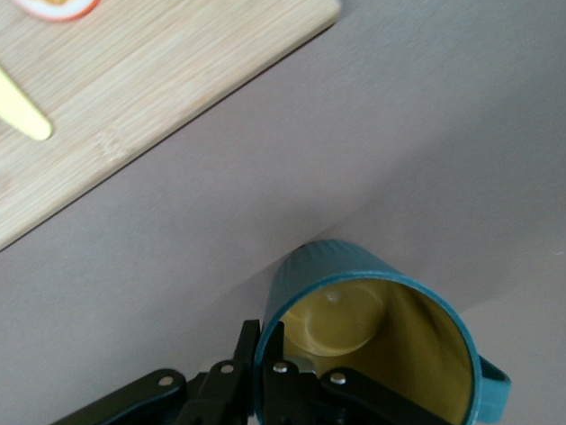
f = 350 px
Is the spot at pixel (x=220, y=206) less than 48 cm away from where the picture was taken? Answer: yep
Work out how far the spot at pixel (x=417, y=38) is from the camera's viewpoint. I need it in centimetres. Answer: 19 cm.
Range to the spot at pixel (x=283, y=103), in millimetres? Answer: About 200 mm from the camera.
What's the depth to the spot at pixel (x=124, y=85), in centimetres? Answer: I'd say 18 cm.
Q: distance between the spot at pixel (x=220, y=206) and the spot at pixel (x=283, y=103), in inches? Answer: roughly 3 in
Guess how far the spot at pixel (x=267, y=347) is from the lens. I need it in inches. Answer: Estimated at 5 in.
